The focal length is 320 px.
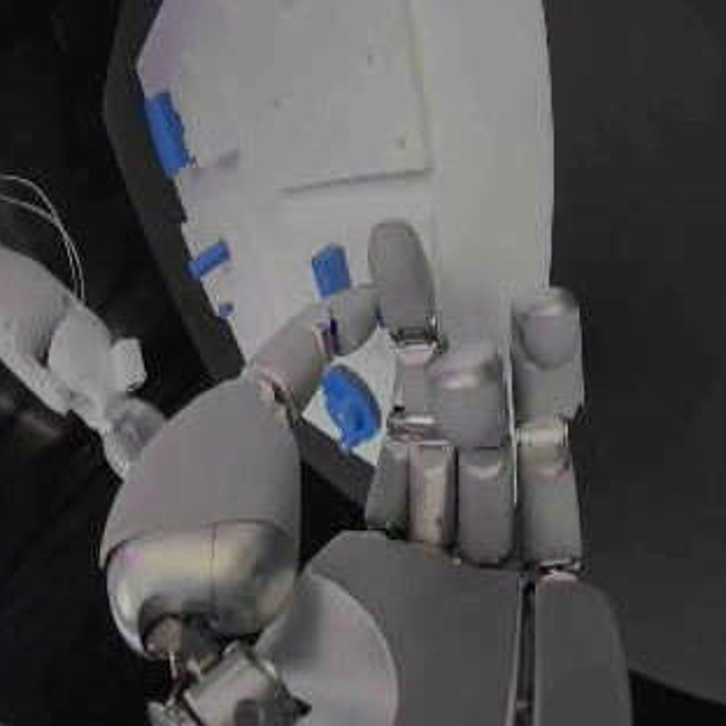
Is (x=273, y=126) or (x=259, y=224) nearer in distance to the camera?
(x=273, y=126)

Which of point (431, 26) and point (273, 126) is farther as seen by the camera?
point (273, 126)

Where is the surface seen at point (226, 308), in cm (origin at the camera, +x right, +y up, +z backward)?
(-15.2, 4.9, -32.7)

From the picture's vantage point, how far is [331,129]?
0.136 meters

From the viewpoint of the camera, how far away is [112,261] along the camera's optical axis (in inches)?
22.12

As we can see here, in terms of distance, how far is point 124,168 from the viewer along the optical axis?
19.11 inches

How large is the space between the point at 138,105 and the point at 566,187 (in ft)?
1.610

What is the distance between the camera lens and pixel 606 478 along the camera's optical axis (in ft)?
0.453

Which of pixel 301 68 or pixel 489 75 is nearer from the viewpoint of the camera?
pixel 489 75

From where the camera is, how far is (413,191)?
13.8cm

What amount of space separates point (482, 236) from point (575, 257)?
0.041 meters

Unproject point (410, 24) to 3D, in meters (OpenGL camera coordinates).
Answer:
(0.020, 0.107, -0.096)

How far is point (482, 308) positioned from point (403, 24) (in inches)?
4.19

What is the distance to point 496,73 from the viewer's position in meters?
0.089

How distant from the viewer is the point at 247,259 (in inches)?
10.20

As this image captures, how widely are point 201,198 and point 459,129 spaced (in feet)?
0.909

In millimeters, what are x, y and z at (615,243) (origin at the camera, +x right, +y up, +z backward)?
(94, 35, -92)

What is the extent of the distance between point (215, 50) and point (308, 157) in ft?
0.333

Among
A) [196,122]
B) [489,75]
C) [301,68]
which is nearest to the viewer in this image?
[489,75]

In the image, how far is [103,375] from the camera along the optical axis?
0.272 m

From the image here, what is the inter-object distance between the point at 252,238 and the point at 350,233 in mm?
121

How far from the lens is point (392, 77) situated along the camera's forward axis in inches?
4.17

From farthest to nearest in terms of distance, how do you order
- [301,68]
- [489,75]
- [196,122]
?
[196,122]
[301,68]
[489,75]
